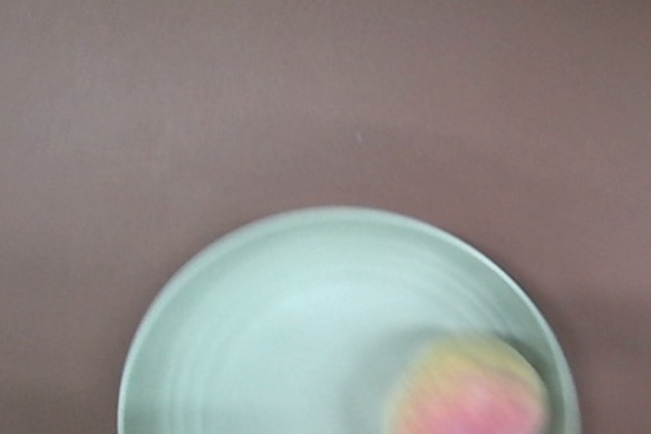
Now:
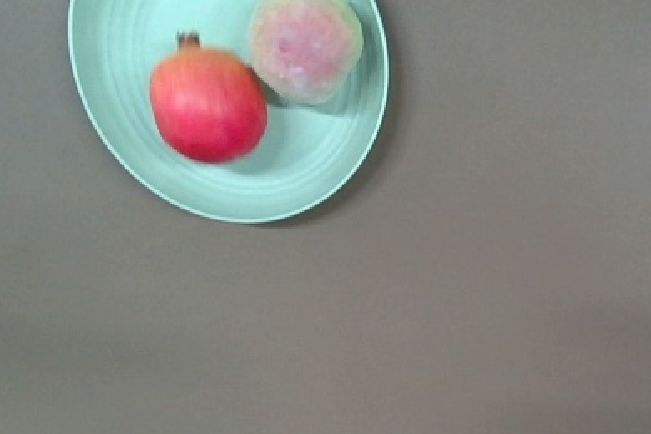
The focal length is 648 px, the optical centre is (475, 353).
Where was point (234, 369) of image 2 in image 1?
out of view
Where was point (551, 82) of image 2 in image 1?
out of view
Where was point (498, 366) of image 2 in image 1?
out of view
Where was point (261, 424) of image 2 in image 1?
out of view
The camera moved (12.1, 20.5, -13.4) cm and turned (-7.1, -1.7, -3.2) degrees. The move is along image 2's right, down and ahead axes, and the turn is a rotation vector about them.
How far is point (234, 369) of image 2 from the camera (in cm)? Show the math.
Same point in image 1: out of view, so can't triangulate
Depth by eye ≈ 56.4 cm
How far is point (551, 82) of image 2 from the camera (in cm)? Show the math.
Same point in image 1: out of view, so can't triangulate
Depth by eye ≈ 49.4 cm
